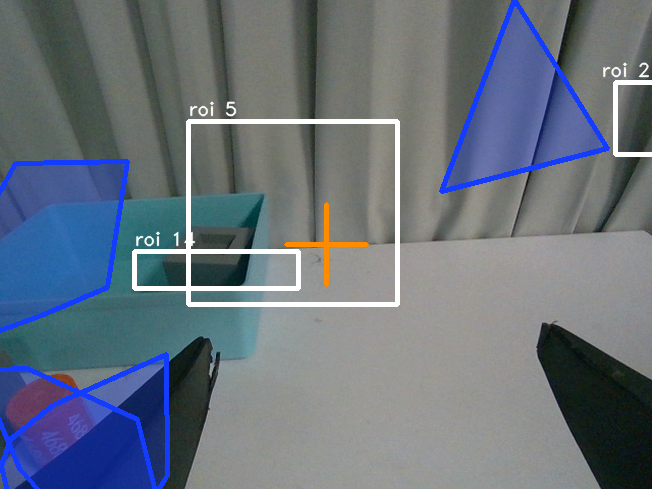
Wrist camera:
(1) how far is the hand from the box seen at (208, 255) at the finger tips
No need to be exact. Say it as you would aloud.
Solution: Sixteen inches
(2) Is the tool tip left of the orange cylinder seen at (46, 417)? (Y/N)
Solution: N
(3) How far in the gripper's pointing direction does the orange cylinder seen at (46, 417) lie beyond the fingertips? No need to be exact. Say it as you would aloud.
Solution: Five inches
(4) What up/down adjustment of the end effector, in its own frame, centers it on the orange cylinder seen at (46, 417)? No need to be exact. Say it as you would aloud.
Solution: Down: seven inches
